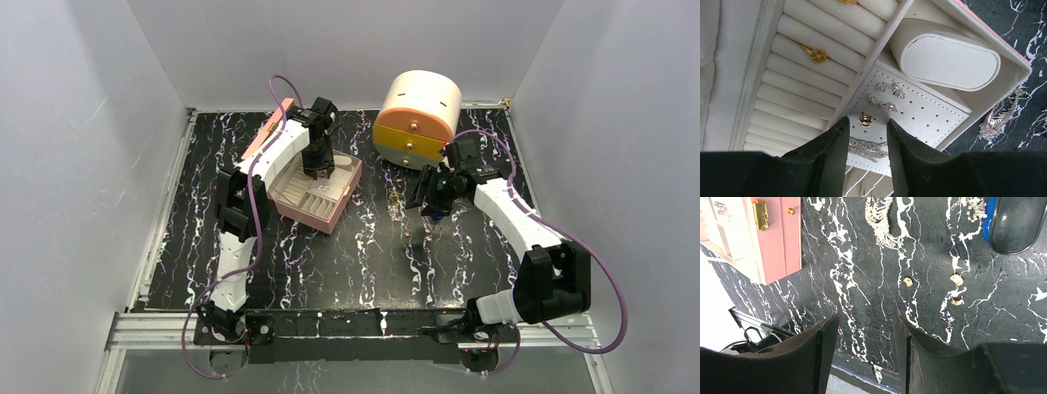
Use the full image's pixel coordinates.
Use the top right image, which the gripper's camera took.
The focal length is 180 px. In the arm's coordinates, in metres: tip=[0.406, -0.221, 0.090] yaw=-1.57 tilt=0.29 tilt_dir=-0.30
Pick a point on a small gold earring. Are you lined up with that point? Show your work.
Small gold earring: at (865, 120)
Spot straight below the gripper: (867, 121)
Gap right in the image ≈ -0.002 m
Gap up in the image ≈ 0.003 m
Image right, in the arm's axes = (cos(yaw), sin(yaw)) = (cos(-1.57), sin(-1.57)) = (0.001, -1.000)
Image up, in the arm's axes = (-sin(yaw), cos(yaw)) = (1.000, 0.001)
Move = gap right · image right + gap up · image up = -0.002 · (0.001, -1.000) + 0.003 · (1.000, 0.001) = (0.003, 0.002) m
Goal = tip + move = (0.406, -0.221) + (0.003, 0.002) = (0.409, -0.219) m
Distance to move = √(0.003² + 0.002²) = 0.004 m
Lined up (within 0.02 m)? 0.004 < 0.02, so yes
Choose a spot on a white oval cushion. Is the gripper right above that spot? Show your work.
White oval cushion: at (945, 58)
Spot straight below the gripper: (867, 121)
Gap right in the image ≈ 0.049 m
Gap up in the image ≈ 0.058 m
Image right, in the arm's axes = (cos(yaw), sin(yaw)) = (cos(-1.57), sin(-1.57)) = (0.001, -1.000)
Image up, in the arm's axes = (-sin(yaw), cos(yaw)) = (1.000, 0.001)
Move = gap right · image right + gap up · image up = 0.049 · (0.001, -1.000) + 0.058 · (1.000, 0.001) = (0.058, -0.049) m
Goal = tip + move = (0.406, -0.221) + (0.058, -0.049) = (0.464, -0.270) m
Distance to move = √(0.058² + (-0.049)²) = 0.076 m
Lined up (within 0.02 m)? 0.076 ≥ 0.02, so no
